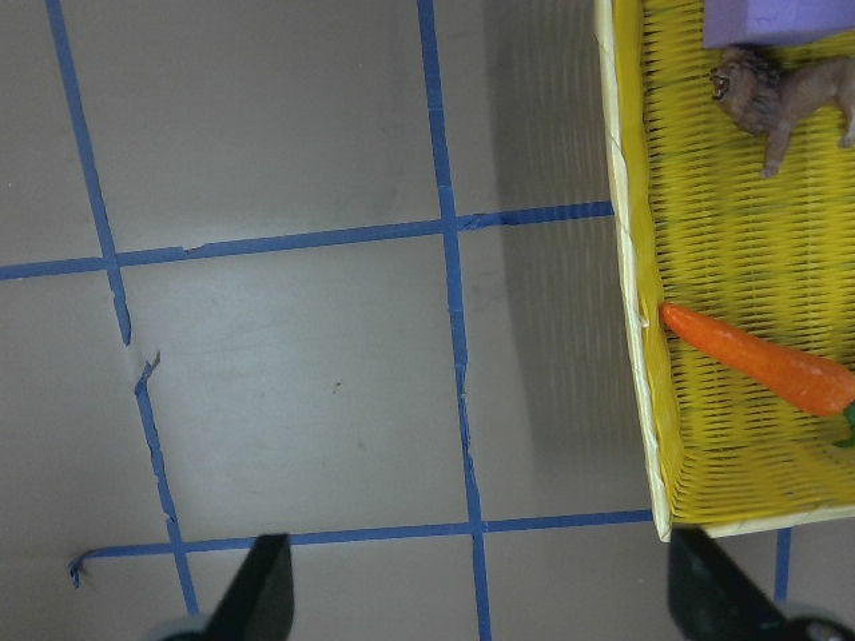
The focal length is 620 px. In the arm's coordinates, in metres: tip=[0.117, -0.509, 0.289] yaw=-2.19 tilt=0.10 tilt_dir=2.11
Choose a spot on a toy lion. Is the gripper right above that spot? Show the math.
Toy lion: at (767, 99)
Spot straight below the gripper: (466, 324)
Offset right in the image ≈ 0.176 m
Offset up in the image ≈ 0.140 m
Image right, in the arm's axes = (cos(yaw), sin(yaw)) = (cos(-2.19), sin(-2.19)) = (-0.580, -0.814)
Image up, in the arm's axes = (-sin(yaw), cos(yaw)) = (0.814, -0.580)
Move = offset right × image right + offset up × image up = 0.176 × (-0.580, -0.814) + 0.140 × (0.814, -0.580) = (0.012, -0.224) m
Target = tip + move = (0.117, -0.509) + (0.012, -0.224) = (0.129, -0.733) m
Distance to move = √(0.012² + (-0.224)²) = 0.224 m
Lined up (within 0.02 m)? 0.224 ≥ 0.02, so no
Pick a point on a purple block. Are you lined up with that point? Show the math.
Purple block: at (731, 20)
Spot straight below the gripper: (466, 324)
Offset right in the image ≈ 0.148 m
Offset up in the image ≈ 0.182 m
Image right, in the arm's axes = (cos(yaw), sin(yaw)) = (cos(-2.19), sin(-2.19)) = (-0.580, -0.814)
Image up, in the arm's axes = (-sin(yaw), cos(yaw)) = (0.814, -0.580)
Move = offset right × image right + offset up × image up = 0.148 × (-0.580, -0.814) + 0.182 × (0.814, -0.580) = (0.062, -0.226) m
Target = tip + move = (0.117, -0.509) + (0.062, -0.226) = (0.179, -0.735) m
Distance to move = √(0.062² + (-0.226)²) = 0.234 m
Lined up (within 0.02 m)? 0.234 ≥ 0.02, so no
